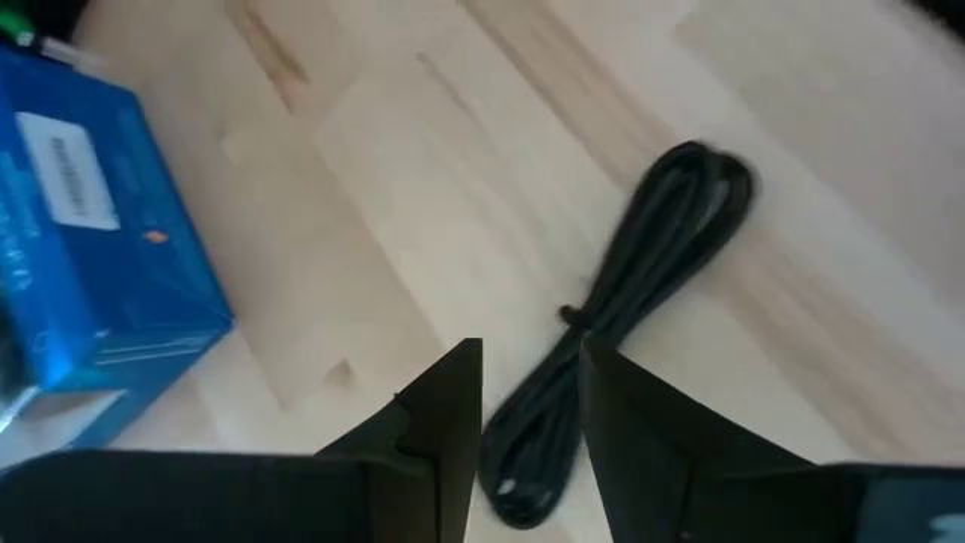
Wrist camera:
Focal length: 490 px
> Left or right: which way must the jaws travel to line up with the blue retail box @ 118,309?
left
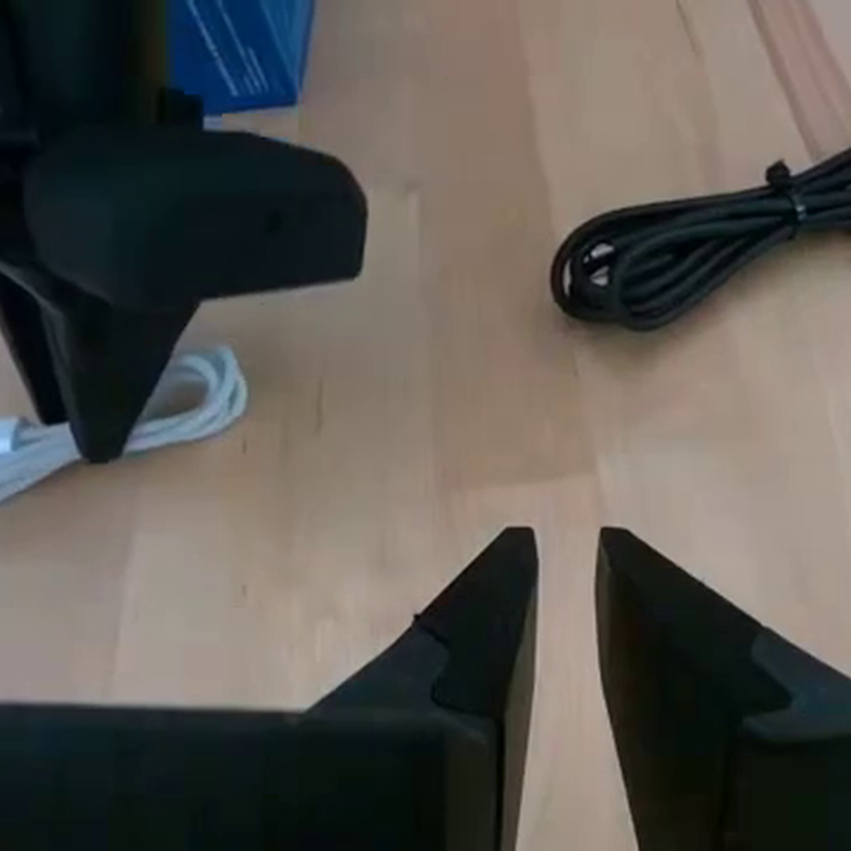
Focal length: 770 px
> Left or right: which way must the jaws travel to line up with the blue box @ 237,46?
left
